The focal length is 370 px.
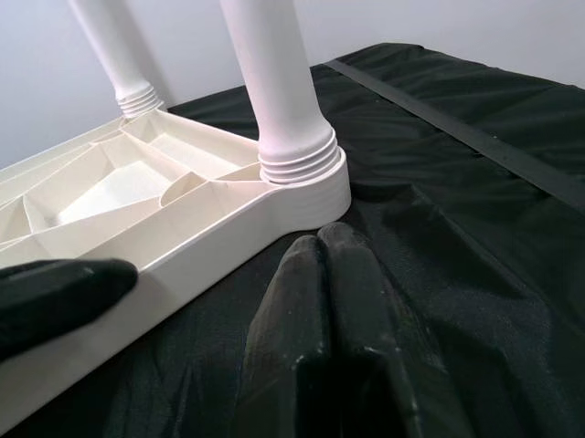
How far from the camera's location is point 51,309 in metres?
0.127

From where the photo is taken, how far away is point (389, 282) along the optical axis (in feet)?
0.226

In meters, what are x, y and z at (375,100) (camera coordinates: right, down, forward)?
(0.085, -0.117, 0.376)

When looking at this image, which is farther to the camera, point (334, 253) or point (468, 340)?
point (468, 340)

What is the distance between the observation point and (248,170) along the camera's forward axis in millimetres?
216

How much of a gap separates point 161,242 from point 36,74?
429mm

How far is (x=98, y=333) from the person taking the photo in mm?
158

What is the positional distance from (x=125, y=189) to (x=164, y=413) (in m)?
0.233

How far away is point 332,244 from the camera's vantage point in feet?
0.265

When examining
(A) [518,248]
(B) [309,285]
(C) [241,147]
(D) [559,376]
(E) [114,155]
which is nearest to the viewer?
(B) [309,285]

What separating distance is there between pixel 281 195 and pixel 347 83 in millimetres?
317

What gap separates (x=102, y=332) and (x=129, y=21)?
441 millimetres

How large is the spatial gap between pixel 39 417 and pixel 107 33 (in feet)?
1.278

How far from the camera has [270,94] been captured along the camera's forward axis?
0.558 ft

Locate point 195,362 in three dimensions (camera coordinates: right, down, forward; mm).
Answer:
(-41, 63, 156)

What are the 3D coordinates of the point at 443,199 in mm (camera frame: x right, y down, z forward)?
(82, -8, 199)

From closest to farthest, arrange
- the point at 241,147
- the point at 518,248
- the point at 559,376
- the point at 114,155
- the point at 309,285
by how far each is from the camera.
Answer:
the point at 309,285 → the point at 559,376 → the point at 518,248 → the point at 241,147 → the point at 114,155

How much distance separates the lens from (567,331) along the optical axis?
125 millimetres

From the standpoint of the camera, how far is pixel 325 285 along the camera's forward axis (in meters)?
0.069

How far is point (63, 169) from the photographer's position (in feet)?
1.100

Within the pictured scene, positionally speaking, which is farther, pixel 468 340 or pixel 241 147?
pixel 241 147

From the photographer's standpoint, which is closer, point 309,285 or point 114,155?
point 309,285

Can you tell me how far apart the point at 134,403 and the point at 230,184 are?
11.4cm
